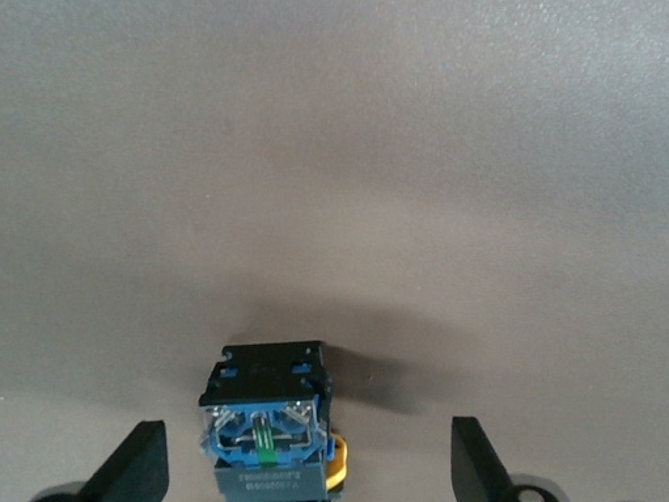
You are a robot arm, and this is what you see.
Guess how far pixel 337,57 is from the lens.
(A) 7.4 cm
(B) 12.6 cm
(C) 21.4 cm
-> (B) 12.6 cm
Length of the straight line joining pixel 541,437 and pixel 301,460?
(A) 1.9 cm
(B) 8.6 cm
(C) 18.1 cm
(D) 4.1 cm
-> (B) 8.6 cm
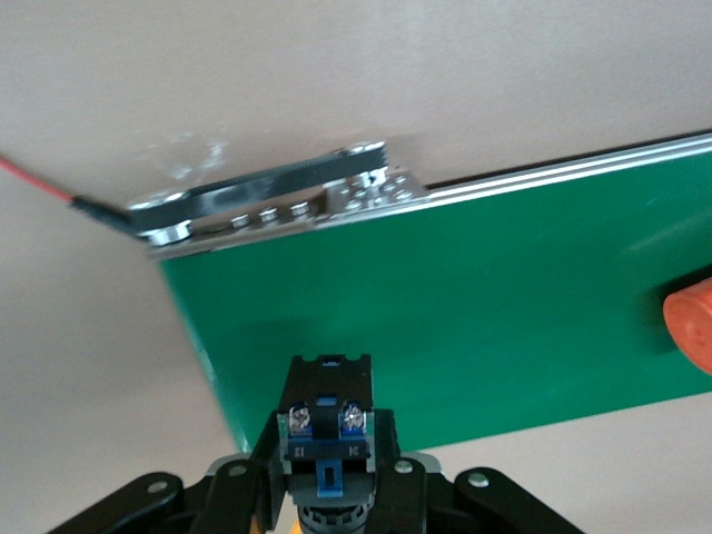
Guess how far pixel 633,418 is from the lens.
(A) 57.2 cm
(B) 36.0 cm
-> (B) 36.0 cm
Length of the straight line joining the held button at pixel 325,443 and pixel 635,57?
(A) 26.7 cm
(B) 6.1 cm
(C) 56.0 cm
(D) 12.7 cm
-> (A) 26.7 cm
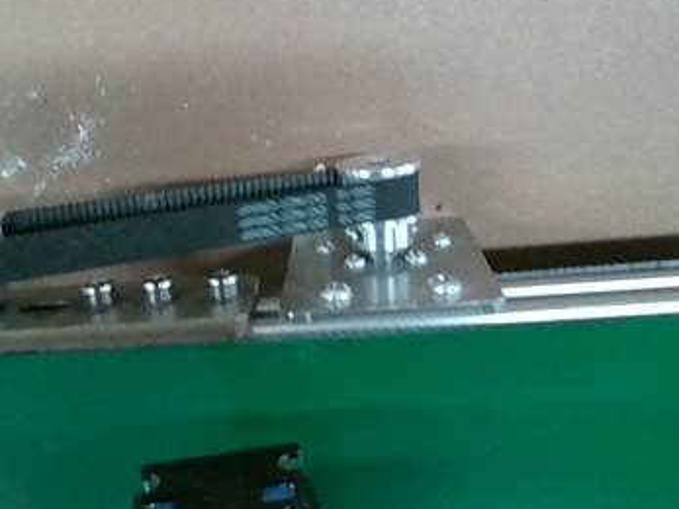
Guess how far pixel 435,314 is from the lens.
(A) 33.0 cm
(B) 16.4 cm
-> (B) 16.4 cm
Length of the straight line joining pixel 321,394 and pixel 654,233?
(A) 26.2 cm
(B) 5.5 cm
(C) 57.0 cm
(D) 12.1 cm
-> (D) 12.1 cm
